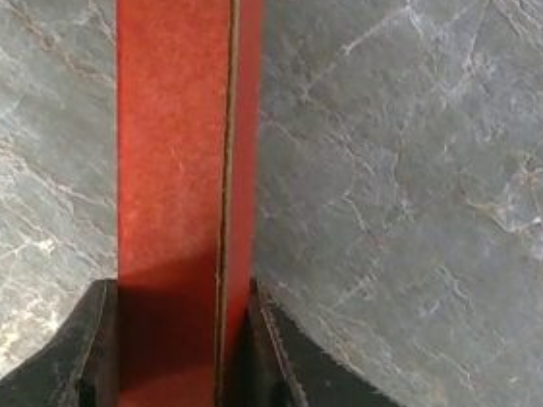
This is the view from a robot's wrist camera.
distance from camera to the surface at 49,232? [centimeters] 20.7 centimeters
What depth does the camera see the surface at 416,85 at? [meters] 0.218 meters
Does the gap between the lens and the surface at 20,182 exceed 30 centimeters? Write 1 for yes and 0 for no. 0
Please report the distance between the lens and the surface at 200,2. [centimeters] 12.4 centimeters
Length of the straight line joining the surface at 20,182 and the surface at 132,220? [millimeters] 83 millimeters
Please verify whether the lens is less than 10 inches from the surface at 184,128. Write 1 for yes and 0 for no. 1
